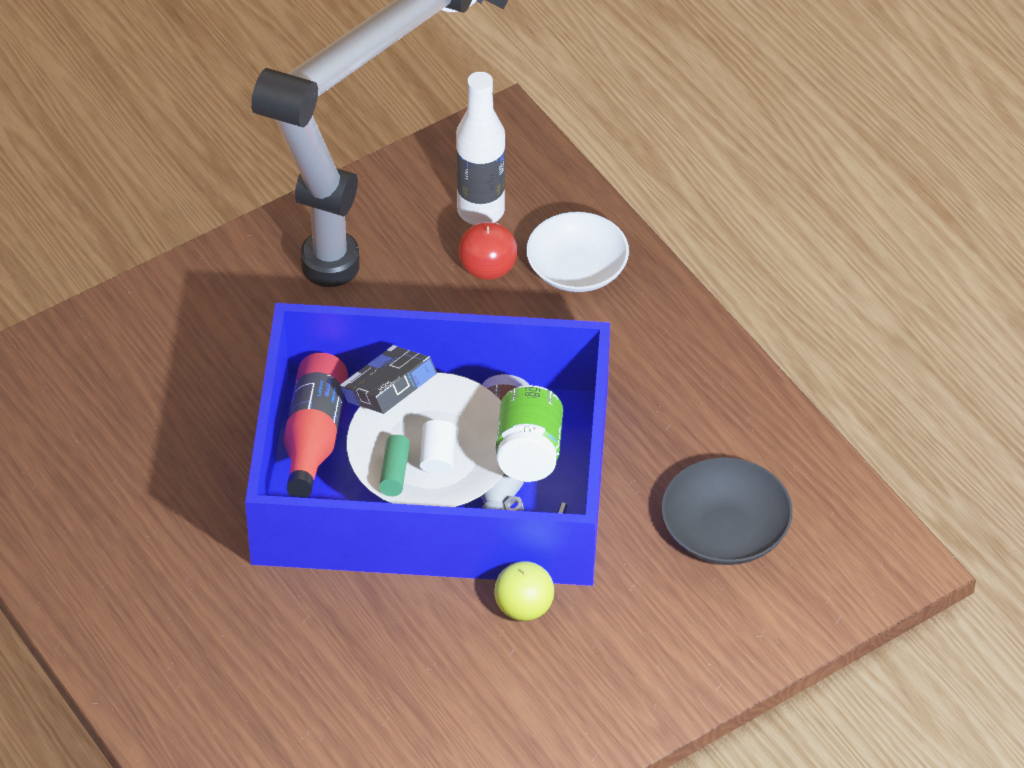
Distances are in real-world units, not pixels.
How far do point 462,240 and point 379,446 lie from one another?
0.346 m

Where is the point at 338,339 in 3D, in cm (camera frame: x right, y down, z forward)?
(-20.8, -5.3, 435.3)

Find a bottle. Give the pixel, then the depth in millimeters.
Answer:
(313,419), 4247 millimeters

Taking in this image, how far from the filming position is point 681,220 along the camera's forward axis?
5.550 m

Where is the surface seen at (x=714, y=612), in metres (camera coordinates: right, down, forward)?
(0.234, 0.264, 4.189)

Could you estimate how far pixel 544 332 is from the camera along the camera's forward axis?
4.315 meters

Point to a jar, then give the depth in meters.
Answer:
(529, 433), 4.155 meters

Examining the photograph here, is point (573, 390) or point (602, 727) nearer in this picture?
point (602, 727)

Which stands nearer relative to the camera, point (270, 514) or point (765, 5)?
point (270, 514)

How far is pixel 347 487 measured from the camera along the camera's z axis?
4.299 meters

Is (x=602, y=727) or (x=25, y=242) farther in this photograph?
(x=25, y=242)

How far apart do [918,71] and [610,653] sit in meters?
1.867

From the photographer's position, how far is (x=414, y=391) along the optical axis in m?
4.302

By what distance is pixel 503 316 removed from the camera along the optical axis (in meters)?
4.315

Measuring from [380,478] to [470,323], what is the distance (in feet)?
0.773

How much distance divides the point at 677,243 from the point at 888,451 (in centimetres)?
49.9

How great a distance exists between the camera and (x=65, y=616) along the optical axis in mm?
4183

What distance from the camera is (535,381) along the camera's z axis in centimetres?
438.7

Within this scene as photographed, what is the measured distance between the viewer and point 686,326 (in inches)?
175.69
